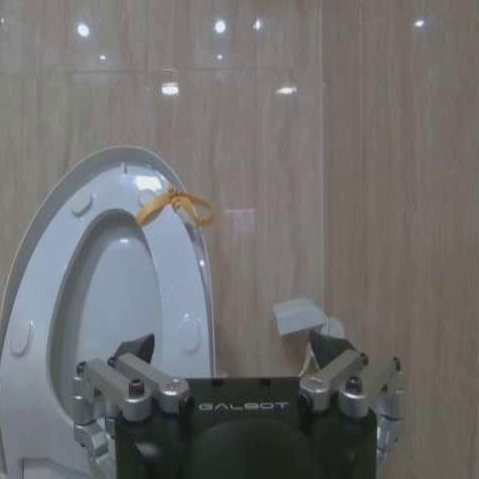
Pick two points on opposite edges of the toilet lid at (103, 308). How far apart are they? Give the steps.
Actual size ~ 38.3 cm
Endpoints: (2, 308), (211, 308)
Size in the image = 211 - 2 = 209 px
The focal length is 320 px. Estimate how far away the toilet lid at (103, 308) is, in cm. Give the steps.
Depth = focal length * actual size / size in the image = 320 * 38.3 / 209 = 58.6 cm
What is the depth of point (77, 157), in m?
0.892
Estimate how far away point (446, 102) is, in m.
0.398
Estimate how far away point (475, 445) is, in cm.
35.4
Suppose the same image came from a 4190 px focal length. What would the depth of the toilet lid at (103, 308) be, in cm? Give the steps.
Depth = focal length * actual size / size in the image = 4190 * 38.3 / 209 = 767.8 cm
